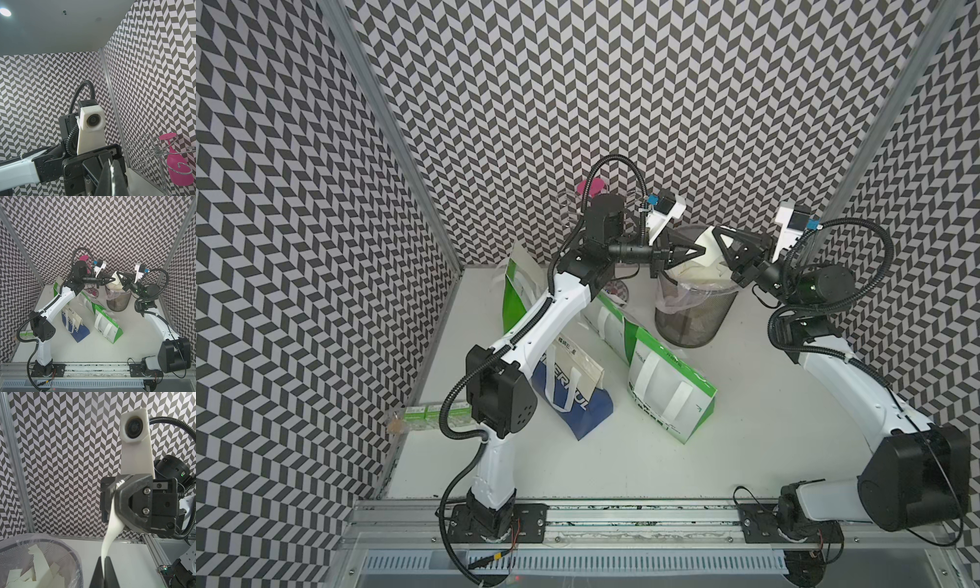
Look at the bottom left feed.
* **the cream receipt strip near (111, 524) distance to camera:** 8 centimeters.
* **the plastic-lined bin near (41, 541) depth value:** 29 centimeters.
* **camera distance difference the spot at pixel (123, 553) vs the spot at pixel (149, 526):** 46 centimeters.
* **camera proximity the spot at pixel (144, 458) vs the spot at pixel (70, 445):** The spot at pixel (144, 458).
